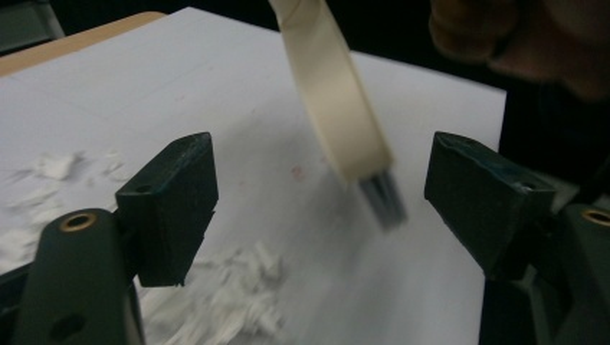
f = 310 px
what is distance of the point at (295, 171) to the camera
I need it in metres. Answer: About 0.264 metres.
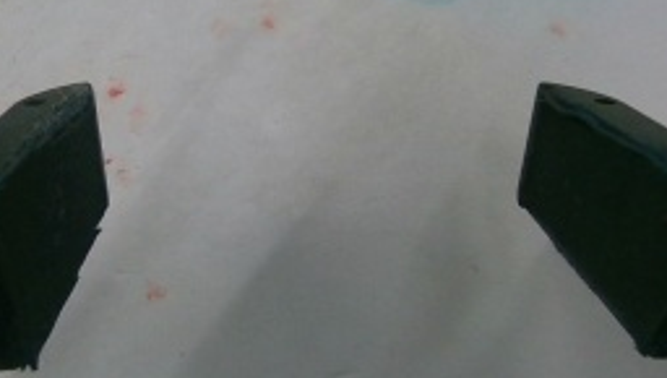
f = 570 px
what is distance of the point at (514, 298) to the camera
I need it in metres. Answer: About 0.114 metres.
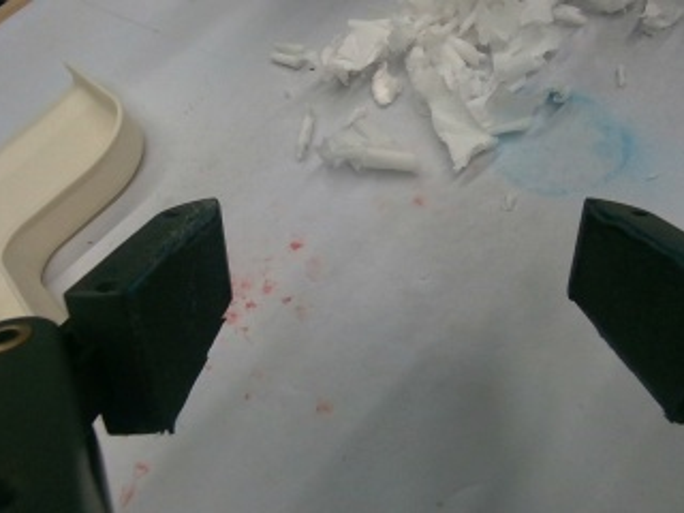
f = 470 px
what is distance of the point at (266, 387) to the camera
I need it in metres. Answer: About 0.142 metres.
